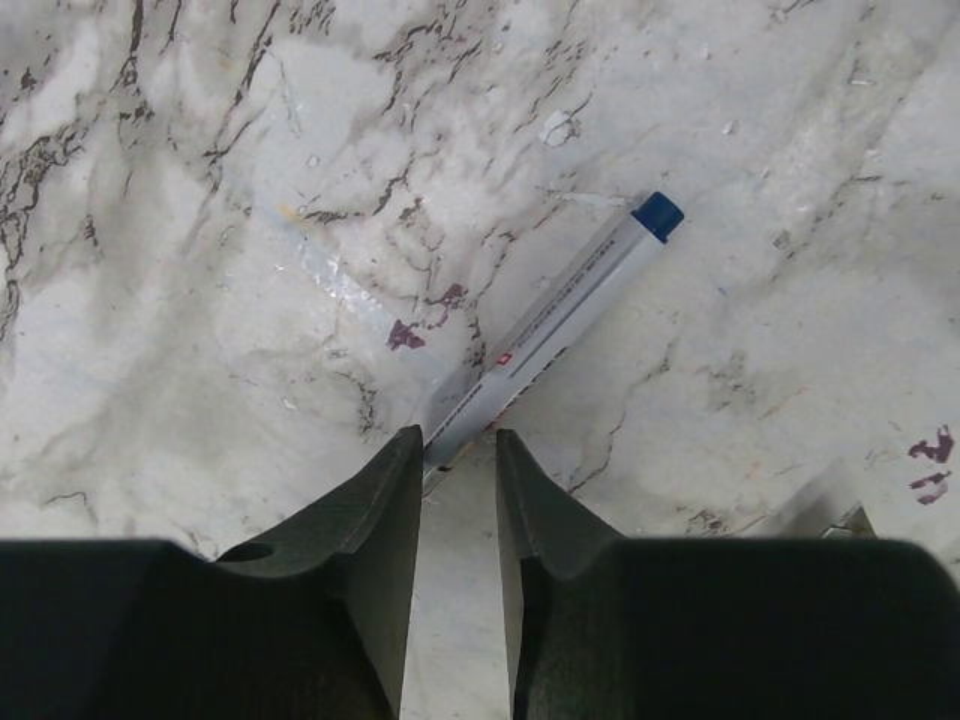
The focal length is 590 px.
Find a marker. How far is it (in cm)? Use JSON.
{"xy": [611, 261], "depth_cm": 13.6}
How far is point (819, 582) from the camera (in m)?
0.03
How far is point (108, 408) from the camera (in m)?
0.17
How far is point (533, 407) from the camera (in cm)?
15.4
